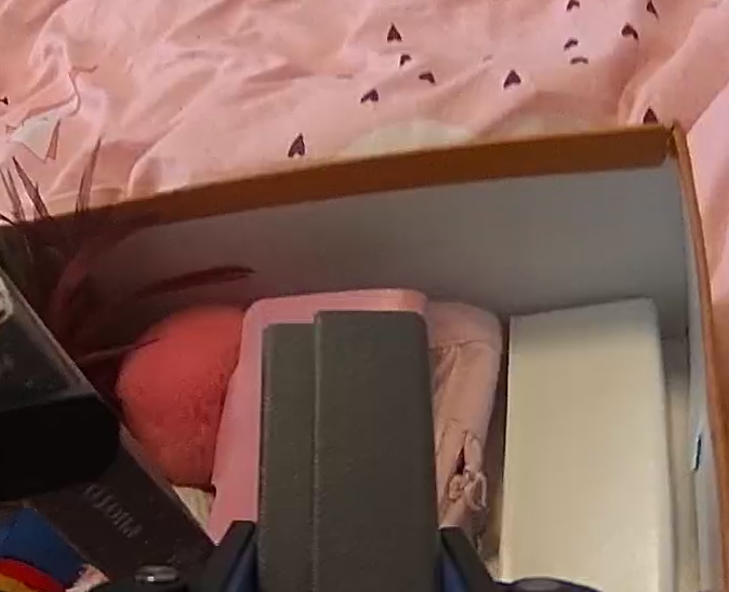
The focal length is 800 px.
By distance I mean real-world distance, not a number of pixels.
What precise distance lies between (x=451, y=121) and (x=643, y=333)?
16.3 cm

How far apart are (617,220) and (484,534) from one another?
0.404 feet

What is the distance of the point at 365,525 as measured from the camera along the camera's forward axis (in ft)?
0.411

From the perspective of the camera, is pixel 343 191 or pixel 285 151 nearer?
pixel 343 191

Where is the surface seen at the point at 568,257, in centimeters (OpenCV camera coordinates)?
(7.7, -1.5, 29.9)

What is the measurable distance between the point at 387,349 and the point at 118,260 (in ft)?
0.715

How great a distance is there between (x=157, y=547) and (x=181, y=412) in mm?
142

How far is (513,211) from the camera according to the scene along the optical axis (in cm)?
28.6

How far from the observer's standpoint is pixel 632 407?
0.921 ft

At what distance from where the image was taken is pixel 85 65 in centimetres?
64.1

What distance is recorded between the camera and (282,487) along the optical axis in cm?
13.0

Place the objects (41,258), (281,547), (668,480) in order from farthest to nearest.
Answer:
(41,258), (668,480), (281,547)

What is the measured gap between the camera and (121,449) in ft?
0.499

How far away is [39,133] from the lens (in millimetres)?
581

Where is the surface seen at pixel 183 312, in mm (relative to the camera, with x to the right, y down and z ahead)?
(-75, 7, 333)

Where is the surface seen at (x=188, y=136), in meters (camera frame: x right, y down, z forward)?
(-0.104, -0.096, 0.468)

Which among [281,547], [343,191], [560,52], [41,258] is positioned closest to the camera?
[281,547]

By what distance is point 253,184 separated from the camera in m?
0.299

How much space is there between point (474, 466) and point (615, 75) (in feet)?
0.775

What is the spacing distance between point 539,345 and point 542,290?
2.2 centimetres

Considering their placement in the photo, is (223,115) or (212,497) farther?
(223,115)

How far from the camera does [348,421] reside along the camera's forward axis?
136 millimetres

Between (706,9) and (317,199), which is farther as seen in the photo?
(706,9)
